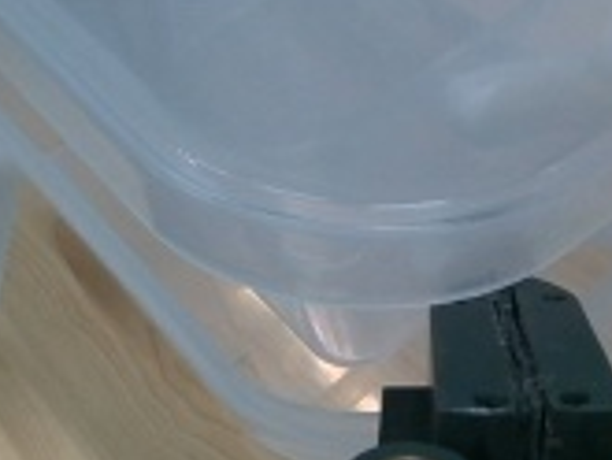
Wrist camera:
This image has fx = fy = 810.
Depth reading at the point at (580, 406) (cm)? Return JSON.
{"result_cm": 7.8}
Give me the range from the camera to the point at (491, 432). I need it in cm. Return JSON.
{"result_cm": 7.8}
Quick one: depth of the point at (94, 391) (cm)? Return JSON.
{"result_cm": 25.4}
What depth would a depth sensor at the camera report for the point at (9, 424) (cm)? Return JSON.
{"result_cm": 25.2}
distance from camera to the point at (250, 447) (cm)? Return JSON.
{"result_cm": 23.2}
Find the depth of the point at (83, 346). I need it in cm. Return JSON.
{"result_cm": 26.5}
